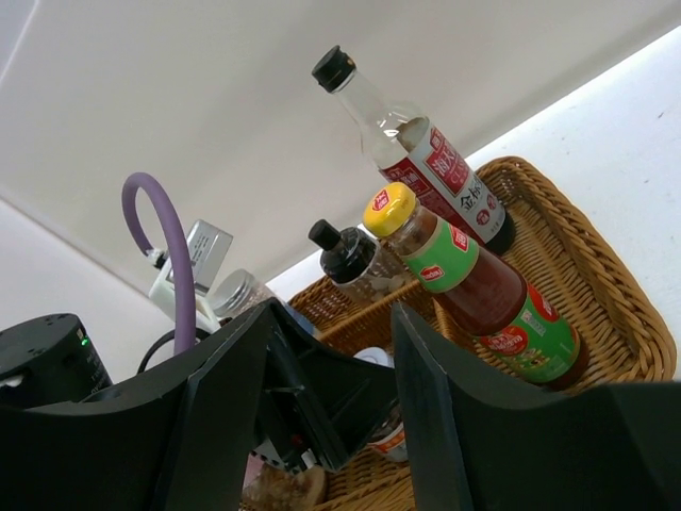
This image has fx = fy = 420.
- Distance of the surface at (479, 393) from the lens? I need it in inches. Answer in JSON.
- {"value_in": 2.8}
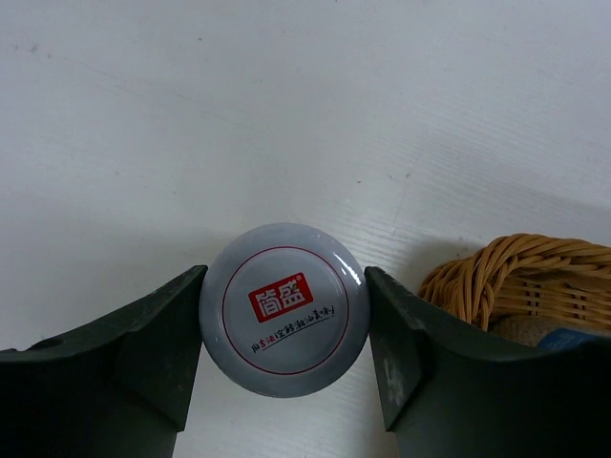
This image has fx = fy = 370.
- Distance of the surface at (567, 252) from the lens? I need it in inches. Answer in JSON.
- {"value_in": 6.8}
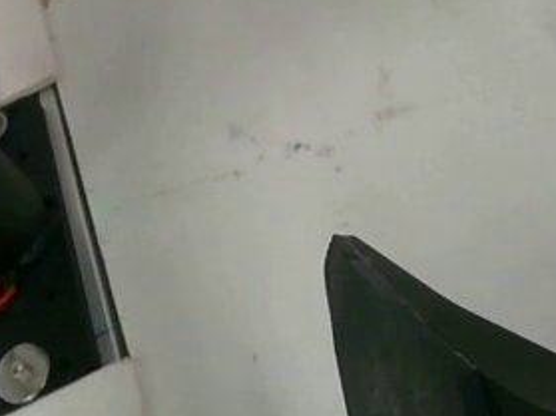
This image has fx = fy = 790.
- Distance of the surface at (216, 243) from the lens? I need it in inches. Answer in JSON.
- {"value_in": 15.2}
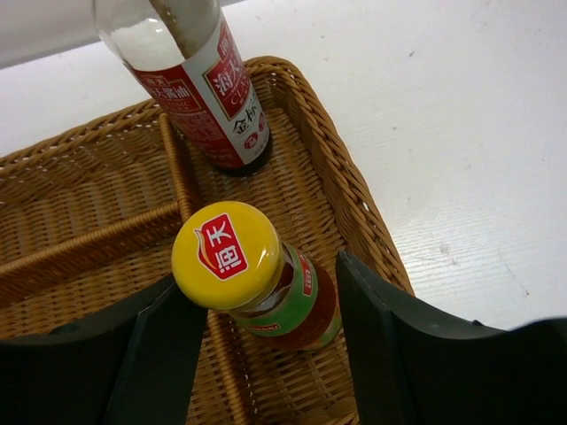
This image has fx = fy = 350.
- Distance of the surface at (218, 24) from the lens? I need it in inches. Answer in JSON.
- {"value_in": 7.3}
